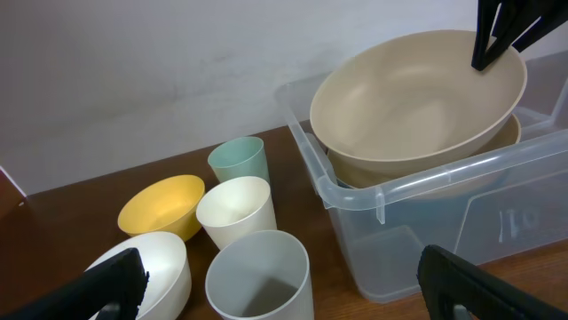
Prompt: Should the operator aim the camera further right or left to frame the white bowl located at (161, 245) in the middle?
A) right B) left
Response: B

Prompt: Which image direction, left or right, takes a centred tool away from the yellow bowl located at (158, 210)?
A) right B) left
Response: A

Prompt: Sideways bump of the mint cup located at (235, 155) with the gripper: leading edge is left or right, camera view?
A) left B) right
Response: A

